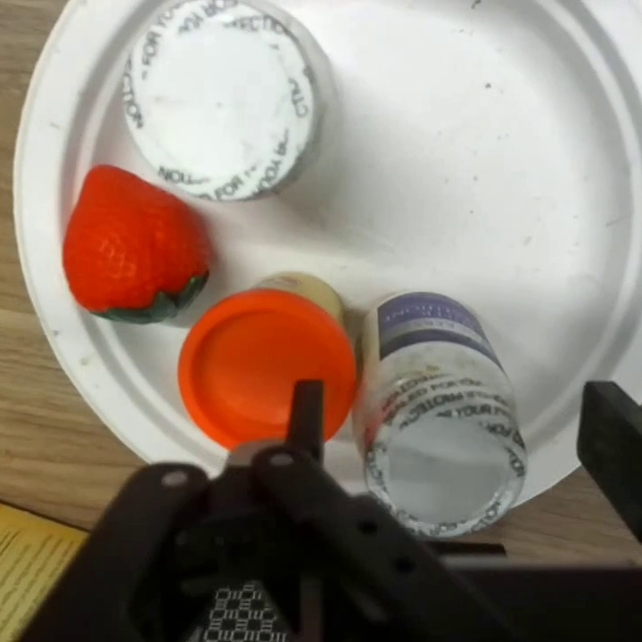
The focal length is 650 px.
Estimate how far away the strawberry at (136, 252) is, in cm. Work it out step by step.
Actual span: about 4.2 cm
Edge pixels: (67, 226), (206, 278)
Span in the image = sqrt((206 - 67)^2 + (278 - 226)^2) = 148 px
Distance from the camera = focal length * actual span / span in the image = 650 * 4.2 / 148 = 18.4 cm
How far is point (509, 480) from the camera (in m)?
0.155
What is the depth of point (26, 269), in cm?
21.3
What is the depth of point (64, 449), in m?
0.259
